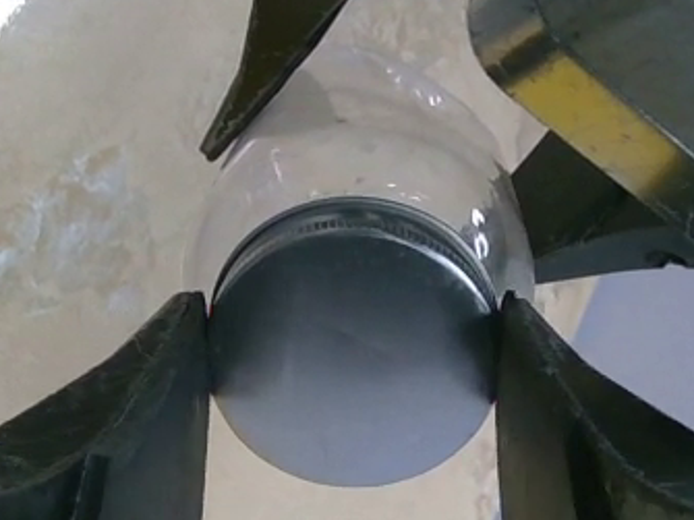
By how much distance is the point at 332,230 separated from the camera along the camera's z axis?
0.444 feet

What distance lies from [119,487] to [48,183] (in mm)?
367

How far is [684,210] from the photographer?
7.7 centimetres

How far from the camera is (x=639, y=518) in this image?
6.5 centimetres

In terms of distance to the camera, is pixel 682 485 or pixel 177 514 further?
pixel 177 514

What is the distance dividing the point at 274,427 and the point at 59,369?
315 mm

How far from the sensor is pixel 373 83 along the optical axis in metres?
0.193

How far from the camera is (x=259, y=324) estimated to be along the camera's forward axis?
14.2cm

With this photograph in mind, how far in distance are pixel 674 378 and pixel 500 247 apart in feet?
1.805

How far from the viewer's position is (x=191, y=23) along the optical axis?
0.450 metres

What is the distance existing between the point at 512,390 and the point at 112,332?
0.369 metres

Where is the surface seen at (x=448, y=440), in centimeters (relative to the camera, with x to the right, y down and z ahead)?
(1.9, 3.3, 15.1)

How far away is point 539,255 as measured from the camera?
0.193 metres

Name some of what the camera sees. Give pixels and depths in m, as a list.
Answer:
- silver-grey cap (347, 371): 0.146 m

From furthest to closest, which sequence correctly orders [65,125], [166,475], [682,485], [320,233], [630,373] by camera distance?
[630,373] > [65,125] > [320,233] > [166,475] > [682,485]

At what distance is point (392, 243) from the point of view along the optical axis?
5.32 inches

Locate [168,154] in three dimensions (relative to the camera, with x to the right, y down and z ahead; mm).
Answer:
(-99, -59, 454)

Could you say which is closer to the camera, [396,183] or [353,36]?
[396,183]
